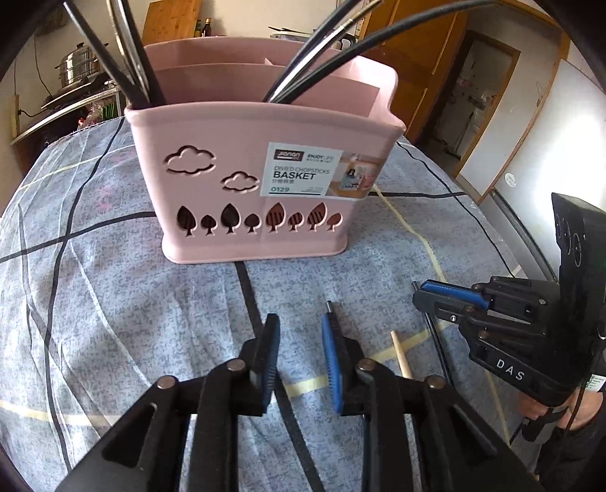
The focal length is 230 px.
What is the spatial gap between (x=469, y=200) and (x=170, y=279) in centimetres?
42.3

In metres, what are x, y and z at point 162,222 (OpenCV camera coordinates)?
(-0.086, -0.024, 0.128)

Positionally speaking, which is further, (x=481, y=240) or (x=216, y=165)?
(x=481, y=240)

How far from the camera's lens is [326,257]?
0.177m

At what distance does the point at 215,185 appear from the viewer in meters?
0.112

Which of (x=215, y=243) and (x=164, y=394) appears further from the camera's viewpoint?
(x=215, y=243)

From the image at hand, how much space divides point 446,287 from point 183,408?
0.181 m

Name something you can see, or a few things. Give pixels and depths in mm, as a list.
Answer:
- pink basket (261, 189): 121 mm
- glossy paper label (303, 175): 118 mm

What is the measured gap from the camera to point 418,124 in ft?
4.599

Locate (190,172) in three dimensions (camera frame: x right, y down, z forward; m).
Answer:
(-0.055, -0.044, 0.102)

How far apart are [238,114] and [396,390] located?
0.119 meters

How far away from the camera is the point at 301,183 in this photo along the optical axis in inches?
4.84

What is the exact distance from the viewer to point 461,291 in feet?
0.469

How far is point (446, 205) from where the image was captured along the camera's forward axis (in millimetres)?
276

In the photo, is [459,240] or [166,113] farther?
[459,240]

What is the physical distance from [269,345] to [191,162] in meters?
0.091

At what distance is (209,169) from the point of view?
0.103m

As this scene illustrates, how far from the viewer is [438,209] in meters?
0.261
